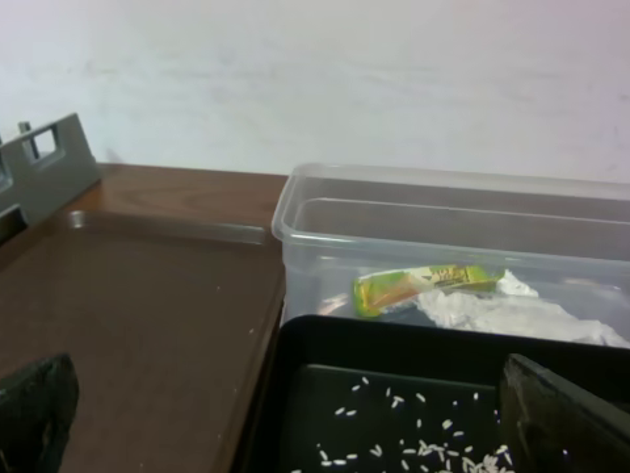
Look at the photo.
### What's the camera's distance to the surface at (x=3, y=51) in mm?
As far as I can tell, the surface at (x=3, y=51) is 584 mm from the camera.

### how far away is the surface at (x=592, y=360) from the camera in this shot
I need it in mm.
The camera is separated from the surface at (x=592, y=360) by 294 mm.

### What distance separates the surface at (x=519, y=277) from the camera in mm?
The surface at (x=519, y=277) has a depth from the camera of 360 mm.

